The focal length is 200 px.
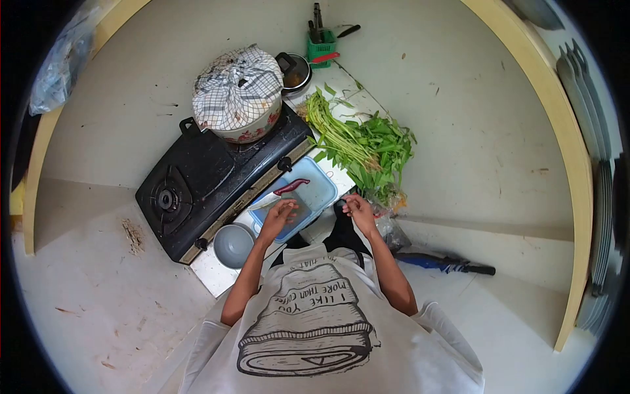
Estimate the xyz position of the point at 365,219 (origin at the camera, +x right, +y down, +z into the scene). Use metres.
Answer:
(0.132, 0.044, 0.572)

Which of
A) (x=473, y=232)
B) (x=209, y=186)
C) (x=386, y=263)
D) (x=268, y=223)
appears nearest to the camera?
(x=386, y=263)

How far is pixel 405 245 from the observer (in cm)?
153.8

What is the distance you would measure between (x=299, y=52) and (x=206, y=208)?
739 mm

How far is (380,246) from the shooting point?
0.511m

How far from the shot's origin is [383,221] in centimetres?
158.1

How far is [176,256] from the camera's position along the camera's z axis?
61.4cm

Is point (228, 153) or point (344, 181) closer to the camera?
point (228, 153)

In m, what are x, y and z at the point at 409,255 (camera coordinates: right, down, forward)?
(0.654, 0.375, 1.346)

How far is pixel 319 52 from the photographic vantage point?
2.150 feet

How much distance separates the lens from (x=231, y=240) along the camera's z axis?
2.363 feet

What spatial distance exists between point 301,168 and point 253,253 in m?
0.381

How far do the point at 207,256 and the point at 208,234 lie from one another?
147 millimetres

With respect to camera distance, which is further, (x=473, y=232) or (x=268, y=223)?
(x=473, y=232)

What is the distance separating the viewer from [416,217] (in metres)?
1.208

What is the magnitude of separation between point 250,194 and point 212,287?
0.459 m

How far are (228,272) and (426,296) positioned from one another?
108.1 cm

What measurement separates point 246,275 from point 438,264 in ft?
3.425

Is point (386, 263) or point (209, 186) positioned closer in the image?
point (386, 263)

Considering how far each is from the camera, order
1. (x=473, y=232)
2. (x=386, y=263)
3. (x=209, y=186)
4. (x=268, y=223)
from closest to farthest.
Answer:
(x=386, y=263)
(x=268, y=223)
(x=209, y=186)
(x=473, y=232)

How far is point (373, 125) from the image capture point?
25.37 inches

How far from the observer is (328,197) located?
2.478 ft

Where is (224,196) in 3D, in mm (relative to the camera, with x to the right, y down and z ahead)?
(-313, -26, 613)
